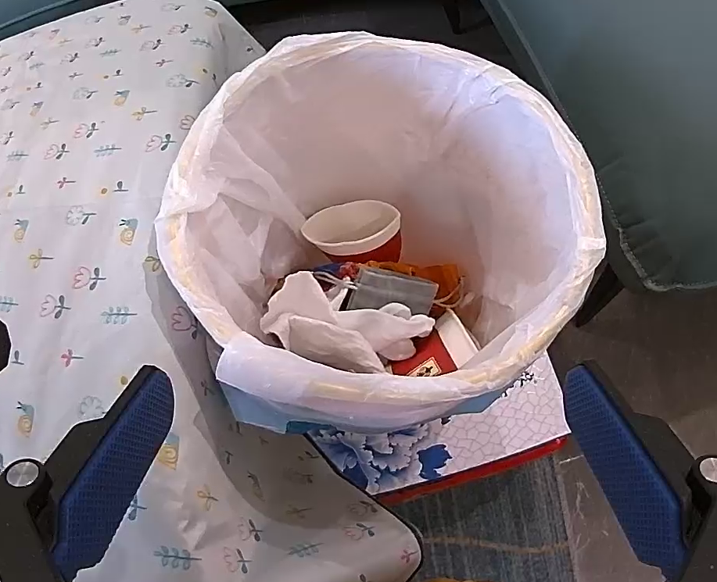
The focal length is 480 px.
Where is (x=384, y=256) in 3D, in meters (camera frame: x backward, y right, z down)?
(-0.433, 0.023, -0.031)

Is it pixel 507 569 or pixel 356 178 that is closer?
pixel 356 178

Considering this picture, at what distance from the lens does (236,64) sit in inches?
16.06

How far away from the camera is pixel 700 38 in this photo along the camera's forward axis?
424mm

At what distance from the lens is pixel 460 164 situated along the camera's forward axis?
37.9 cm

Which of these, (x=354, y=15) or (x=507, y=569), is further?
(x=354, y=15)

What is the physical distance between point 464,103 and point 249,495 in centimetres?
30.7

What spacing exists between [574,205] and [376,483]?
0.310m

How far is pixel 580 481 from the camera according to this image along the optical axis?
2.003 feet

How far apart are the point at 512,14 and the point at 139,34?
1.641 feet

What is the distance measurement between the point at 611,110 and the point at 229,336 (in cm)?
44.6

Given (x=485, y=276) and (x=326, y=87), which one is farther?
(x=485, y=276)

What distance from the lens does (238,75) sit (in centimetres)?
29.1

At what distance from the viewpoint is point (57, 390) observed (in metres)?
0.237

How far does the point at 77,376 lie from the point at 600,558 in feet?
2.237

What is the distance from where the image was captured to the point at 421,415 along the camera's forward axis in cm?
23.1

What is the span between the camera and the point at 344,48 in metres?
0.310

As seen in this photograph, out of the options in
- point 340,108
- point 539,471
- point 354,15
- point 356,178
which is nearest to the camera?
point 340,108

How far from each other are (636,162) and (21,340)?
0.538 m

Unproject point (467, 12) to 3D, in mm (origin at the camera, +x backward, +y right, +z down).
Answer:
(-996, 259, -655)

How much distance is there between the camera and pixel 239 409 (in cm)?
26.3

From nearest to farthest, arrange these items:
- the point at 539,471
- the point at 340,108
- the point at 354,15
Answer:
the point at 340,108 → the point at 539,471 → the point at 354,15

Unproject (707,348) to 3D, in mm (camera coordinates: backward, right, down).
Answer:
(-684, 603, 119)
